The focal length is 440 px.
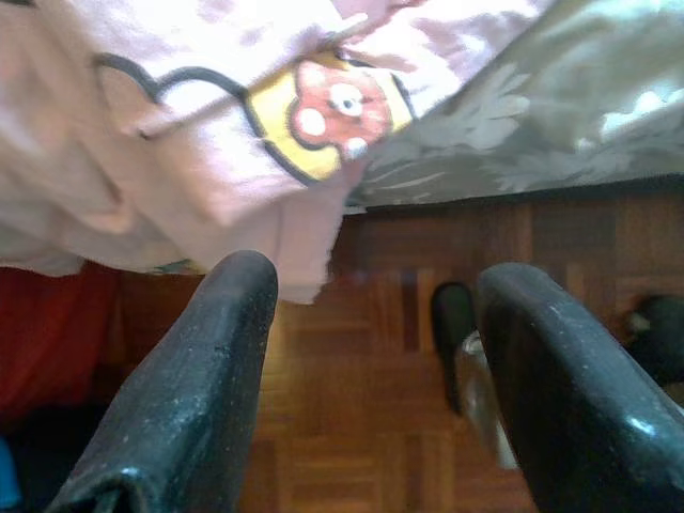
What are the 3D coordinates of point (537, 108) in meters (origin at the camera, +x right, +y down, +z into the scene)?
(0.117, -0.088, 0.260)

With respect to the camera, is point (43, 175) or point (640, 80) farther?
point (640, 80)

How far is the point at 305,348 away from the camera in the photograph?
0.698 m

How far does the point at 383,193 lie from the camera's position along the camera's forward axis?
336 mm

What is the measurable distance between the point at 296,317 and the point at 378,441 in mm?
242

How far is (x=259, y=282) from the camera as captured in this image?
0.088 meters

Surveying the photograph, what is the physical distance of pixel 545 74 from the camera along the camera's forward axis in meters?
0.242

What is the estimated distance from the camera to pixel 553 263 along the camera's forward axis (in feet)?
2.208

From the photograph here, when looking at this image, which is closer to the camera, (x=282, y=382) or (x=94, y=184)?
(x=94, y=184)

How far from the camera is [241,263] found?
0.092 metres

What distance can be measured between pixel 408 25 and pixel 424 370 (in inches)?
22.63

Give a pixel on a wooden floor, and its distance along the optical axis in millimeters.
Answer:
(363, 429), 697 millimeters

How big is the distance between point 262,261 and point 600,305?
715 millimetres

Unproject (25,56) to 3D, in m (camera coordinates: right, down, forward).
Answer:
(-0.128, -0.080, 0.174)

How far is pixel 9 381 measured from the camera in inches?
20.45

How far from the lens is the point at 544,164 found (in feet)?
1.012

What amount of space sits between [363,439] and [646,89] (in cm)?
61.6

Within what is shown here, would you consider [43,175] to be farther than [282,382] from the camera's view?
No
